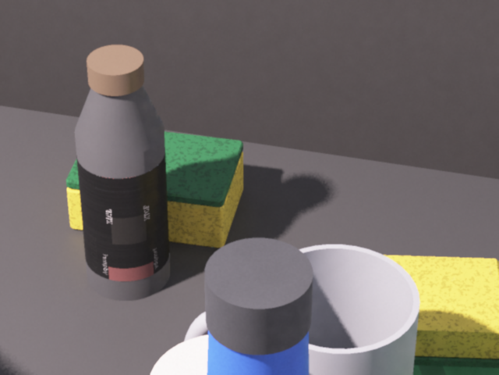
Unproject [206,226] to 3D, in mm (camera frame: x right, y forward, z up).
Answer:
(-26, 869, -23)

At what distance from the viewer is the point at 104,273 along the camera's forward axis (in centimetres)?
83.3

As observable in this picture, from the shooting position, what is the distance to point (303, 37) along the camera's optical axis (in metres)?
1.199

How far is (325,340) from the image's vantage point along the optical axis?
0.764 meters

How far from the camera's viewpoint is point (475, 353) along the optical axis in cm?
79.1

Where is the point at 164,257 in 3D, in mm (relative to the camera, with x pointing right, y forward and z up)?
(-49, 841, -40)

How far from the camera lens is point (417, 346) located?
790 mm

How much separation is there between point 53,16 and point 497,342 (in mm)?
599

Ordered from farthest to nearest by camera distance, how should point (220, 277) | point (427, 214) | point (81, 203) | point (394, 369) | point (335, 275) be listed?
point (427, 214) → point (81, 203) → point (335, 275) → point (394, 369) → point (220, 277)

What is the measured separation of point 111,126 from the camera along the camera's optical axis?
0.775 m

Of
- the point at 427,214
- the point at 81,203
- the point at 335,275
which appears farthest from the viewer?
the point at 427,214

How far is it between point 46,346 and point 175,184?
0.127m

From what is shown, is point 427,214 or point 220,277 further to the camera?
point 427,214

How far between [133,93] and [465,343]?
224mm

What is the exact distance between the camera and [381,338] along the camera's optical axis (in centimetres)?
74.8

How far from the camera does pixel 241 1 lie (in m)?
1.194

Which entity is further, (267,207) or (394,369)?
(267,207)

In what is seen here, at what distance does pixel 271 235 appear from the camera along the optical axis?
889 mm

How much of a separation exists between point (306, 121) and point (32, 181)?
14.67 inches

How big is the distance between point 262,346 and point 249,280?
0.018 meters

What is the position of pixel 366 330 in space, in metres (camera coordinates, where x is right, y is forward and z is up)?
(0.060, 0.752, -0.074)

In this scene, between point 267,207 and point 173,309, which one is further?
point 267,207

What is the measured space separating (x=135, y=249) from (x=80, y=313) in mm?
51
